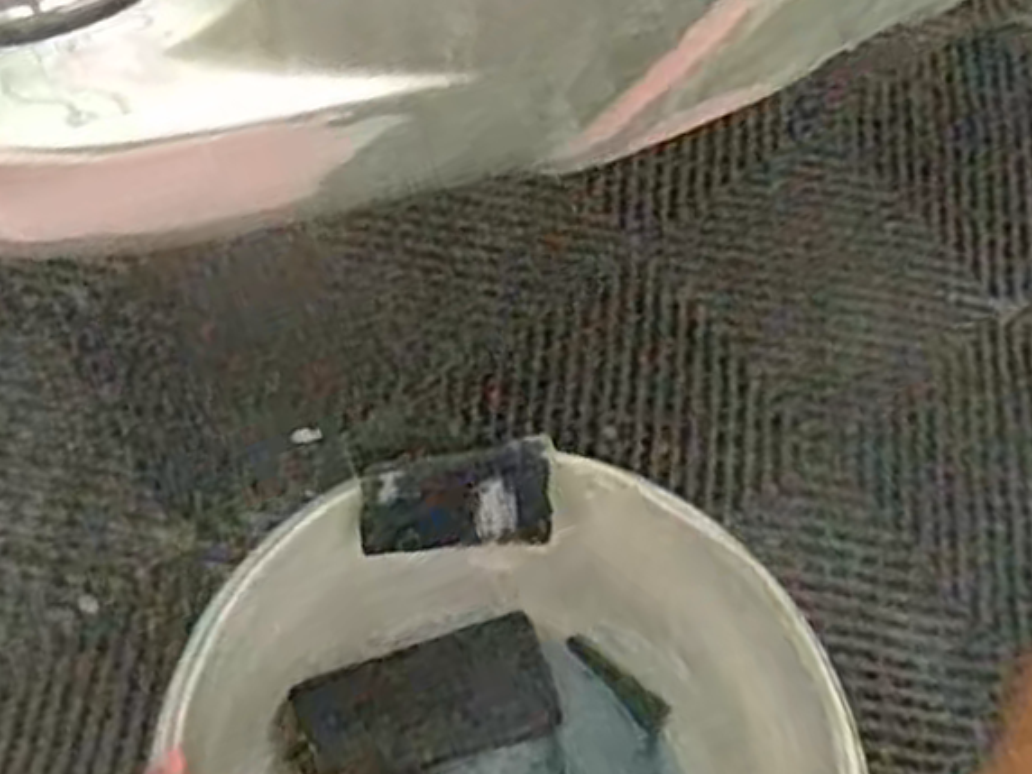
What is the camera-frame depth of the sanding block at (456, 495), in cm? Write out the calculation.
Edges: (361, 503), (549, 491)
Real size parallel to the image plane ≈ 8.9 cm
Size in pixels = √((549 − 361)² + (503 − 491)²) = 188 px
Focal length ≈ 1420 px
Depth = focal length × real size / size in pixels = 1420 × 8.9 / 188 = 67.2 cm
